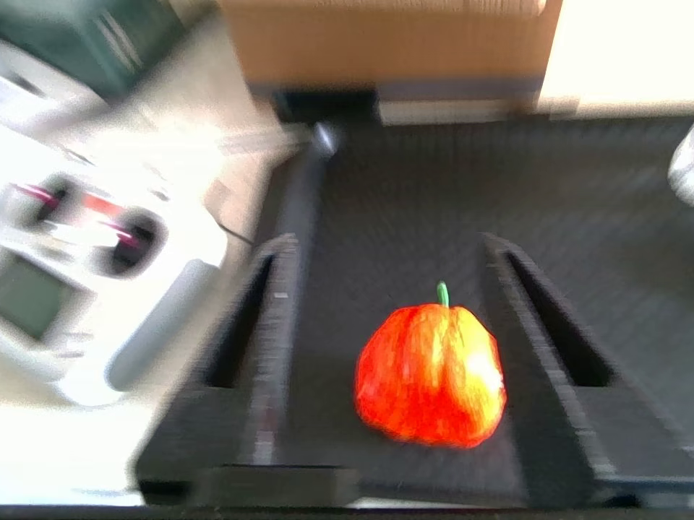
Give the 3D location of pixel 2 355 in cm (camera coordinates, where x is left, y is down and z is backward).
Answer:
(26.1, 7.3, -35.1)

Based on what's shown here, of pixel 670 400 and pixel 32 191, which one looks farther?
pixel 32 191

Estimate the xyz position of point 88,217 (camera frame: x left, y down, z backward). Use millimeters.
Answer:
(198, -32, -355)

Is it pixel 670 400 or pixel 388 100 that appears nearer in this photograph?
pixel 670 400

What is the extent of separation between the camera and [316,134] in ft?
1.380

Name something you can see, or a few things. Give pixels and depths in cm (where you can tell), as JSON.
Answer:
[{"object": "orange-red ribbed fruit", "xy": [430, 375]}, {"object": "cardboard box", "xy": [390, 42]}, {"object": "white handset", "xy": [64, 289], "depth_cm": 32.9}]

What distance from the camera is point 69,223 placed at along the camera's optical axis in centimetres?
35.6

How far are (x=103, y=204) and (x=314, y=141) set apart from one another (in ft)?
0.594

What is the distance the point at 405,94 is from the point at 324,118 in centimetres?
8.2

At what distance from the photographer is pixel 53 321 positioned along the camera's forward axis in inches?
12.41

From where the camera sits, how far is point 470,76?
0.429 meters

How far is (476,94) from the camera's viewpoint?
1.442 ft

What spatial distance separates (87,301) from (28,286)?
5.1cm

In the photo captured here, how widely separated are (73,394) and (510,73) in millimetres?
431

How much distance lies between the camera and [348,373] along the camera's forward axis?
293mm

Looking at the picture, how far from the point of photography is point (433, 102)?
439 mm

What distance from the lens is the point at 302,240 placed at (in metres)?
0.356
